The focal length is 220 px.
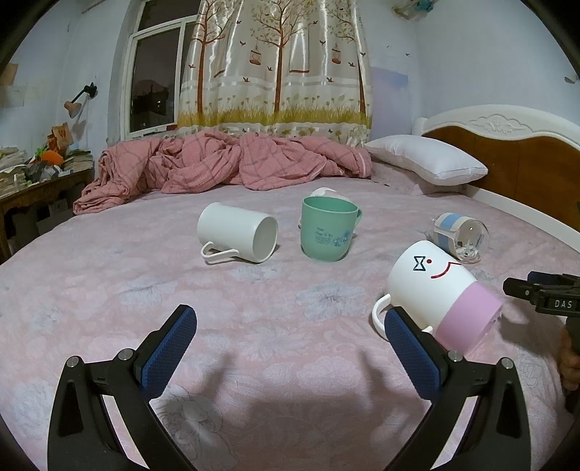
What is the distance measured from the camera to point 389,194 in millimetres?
794

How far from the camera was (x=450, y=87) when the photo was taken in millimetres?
880

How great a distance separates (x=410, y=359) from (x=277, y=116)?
1.368 metres

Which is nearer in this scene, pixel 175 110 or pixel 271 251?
pixel 271 251

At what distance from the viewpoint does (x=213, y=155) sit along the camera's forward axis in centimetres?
93.4

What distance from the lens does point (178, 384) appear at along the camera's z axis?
0.128 metres

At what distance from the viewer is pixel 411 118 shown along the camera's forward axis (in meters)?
1.277

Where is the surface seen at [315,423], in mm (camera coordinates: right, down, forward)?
(17, 116, 107)

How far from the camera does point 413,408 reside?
106mm

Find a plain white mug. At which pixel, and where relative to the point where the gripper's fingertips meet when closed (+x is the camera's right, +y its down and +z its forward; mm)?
[237,237], offset (-72, -41, 184)

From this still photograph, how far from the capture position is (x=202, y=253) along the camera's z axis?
0.325 meters

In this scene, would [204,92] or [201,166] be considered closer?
[201,166]

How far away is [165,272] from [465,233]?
1.613ft

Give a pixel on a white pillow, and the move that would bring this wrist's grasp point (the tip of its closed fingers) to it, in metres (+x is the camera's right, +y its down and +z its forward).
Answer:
(428,161), offset (0.582, -0.371, 0.622)

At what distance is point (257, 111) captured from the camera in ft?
3.804

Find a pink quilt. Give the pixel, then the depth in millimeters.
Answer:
[225,163], 943 millimeters

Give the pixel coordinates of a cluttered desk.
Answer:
(33, 181)

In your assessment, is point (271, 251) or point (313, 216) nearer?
point (313, 216)

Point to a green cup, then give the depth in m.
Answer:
(328, 230), 0.326 m

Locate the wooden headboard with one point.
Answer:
(526, 159)

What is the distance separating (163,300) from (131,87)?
1857 mm

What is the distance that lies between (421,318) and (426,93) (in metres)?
1.741

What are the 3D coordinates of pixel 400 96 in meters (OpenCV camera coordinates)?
(0.809, -1.054, 1.209)
